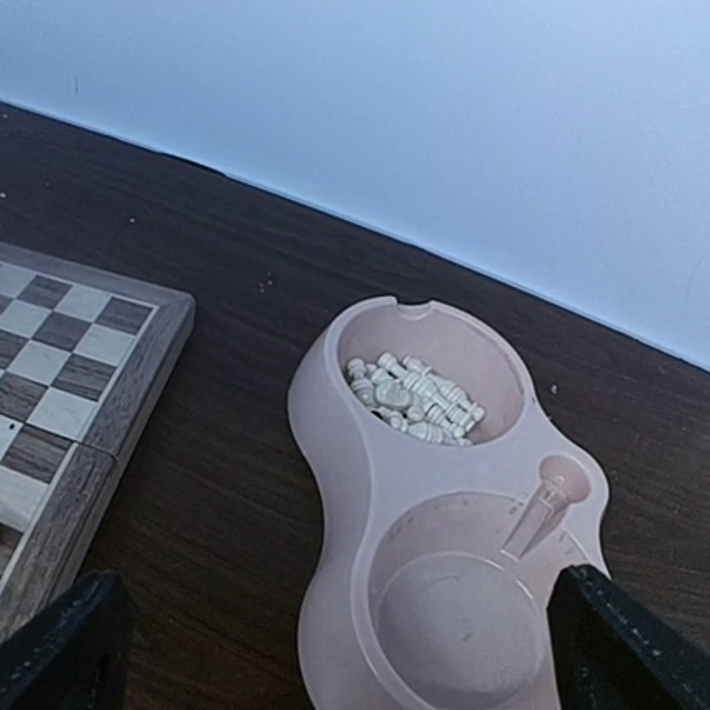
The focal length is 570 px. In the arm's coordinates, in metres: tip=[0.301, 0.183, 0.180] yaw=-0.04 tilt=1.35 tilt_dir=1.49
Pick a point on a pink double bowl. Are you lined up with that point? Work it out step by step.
Pink double bowl: at (449, 539)
Going straight down, the gripper lands: below the image
Error right in the image ≈ 0.089 m
Error up in the image ≈ 0.108 m
Image right, in the arm's axes = (cos(yaw), sin(yaw)) = (cos(-0.04), sin(-0.04)) = (0.999, -0.040)
Image up, in the arm's axes = (-sin(yaw), cos(yaw)) = (0.040, 0.999)
Move = error right * image right + error up * image up = 0.089 * (0.999, -0.040) + 0.108 * (0.040, 0.999) = (0.093, 0.104) m
New position = tip + move = (0.301, 0.183) + (0.093, 0.104) = (0.394, 0.287) m
Length of the move = sqrt(0.093^2 + 0.104^2) = 0.140 m
Lined up (within 0.02 m)? 0.140 >= 0.02, so no
